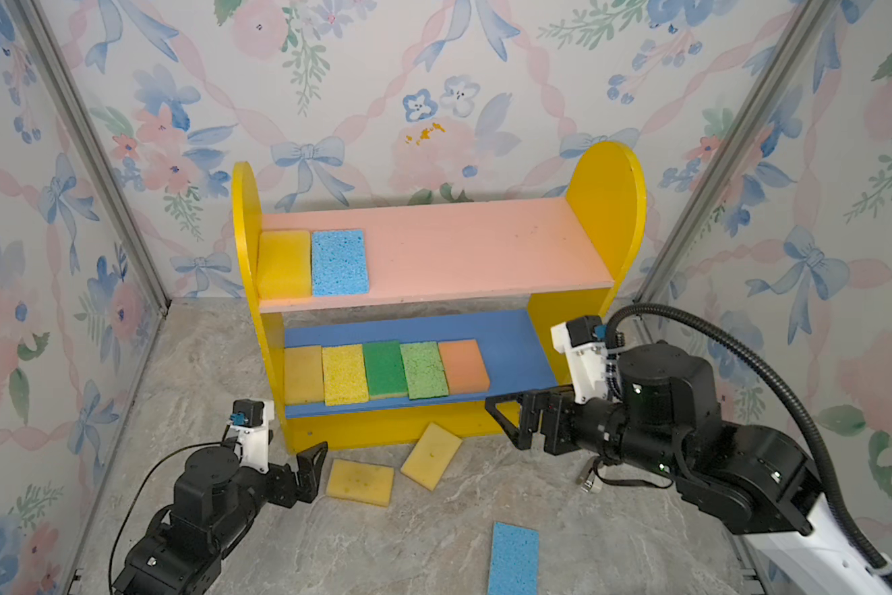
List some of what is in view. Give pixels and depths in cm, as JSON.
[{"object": "pale yellow sponge", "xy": [373, 484], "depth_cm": 91.7}, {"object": "bright yellow sponge", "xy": [343, 365], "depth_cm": 91.2}, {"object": "pale yellow sponge orange back", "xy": [437, 448], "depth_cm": 96.0}, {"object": "yellow sponge", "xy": [283, 256], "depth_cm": 68.5}, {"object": "orange pink sponge", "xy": [463, 363], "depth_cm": 90.6}, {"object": "pale yellow sponge", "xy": [302, 365], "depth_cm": 90.7}]
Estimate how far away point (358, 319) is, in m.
1.201
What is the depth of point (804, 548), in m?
0.390
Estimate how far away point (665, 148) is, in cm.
96.7
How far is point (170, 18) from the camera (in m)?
0.802
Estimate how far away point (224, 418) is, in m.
1.025
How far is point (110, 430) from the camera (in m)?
1.054
